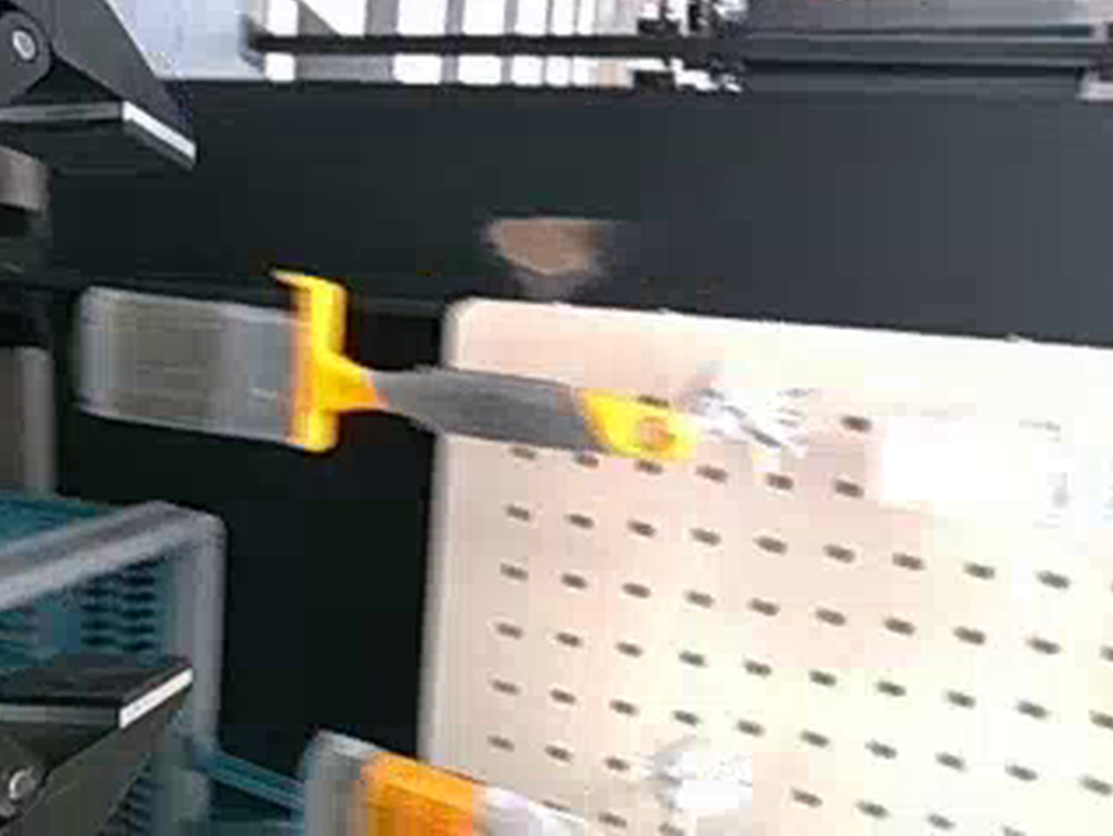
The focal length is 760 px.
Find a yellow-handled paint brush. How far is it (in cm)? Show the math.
Location: (215, 369)
Edges: (81, 326), (693, 425)
Apparent size = sqrt((693 - 81)^2 + (425 - 326)^2) = 620 px
Physical size ≈ 24.2 cm
Depth = focal length * physical size / apparent size = 760 * 24.2 / 620 = 29.7 cm
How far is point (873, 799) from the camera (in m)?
0.344
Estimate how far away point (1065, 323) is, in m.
0.337
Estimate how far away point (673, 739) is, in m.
0.359
